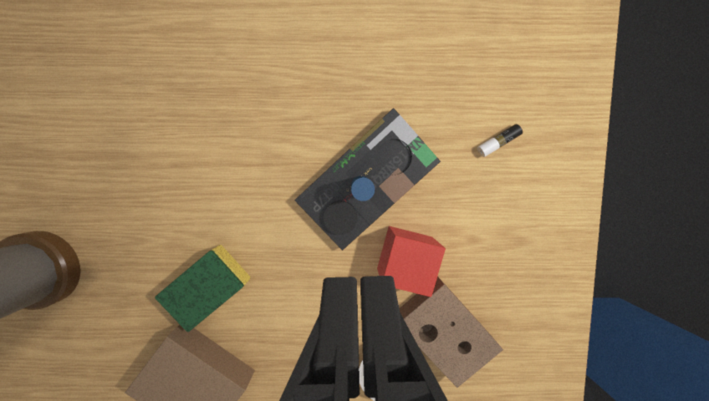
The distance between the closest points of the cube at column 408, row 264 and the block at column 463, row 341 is 1.2 centimeters.
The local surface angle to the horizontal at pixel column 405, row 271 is 0 degrees.
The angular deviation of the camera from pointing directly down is 6 degrees.
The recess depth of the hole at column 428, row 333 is 2.2 centimeters.
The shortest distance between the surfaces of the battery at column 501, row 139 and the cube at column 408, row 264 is 11.0 centimeters.
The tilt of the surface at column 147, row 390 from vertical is 90 degrees.
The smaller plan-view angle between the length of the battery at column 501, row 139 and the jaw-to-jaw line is 30 degrees.
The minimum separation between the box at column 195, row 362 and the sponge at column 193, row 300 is 1.3 centimeters.
